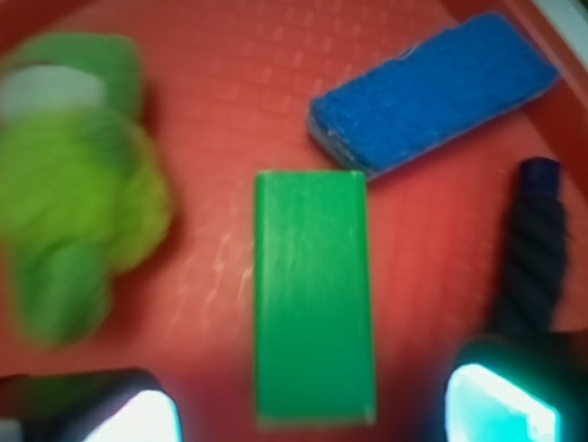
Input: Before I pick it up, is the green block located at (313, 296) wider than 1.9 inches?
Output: No
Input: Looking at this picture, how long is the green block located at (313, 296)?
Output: About 2.4 inches
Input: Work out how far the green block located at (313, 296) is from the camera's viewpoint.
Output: About 3.6 inches
